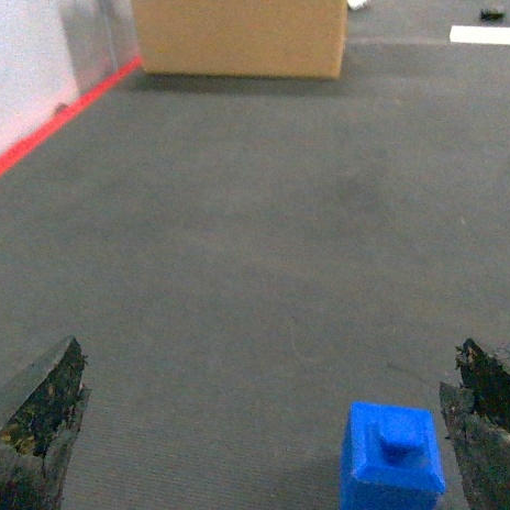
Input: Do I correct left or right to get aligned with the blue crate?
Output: right
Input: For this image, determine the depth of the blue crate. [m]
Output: around 0.229 metres
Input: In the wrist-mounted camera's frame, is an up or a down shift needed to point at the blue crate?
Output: down
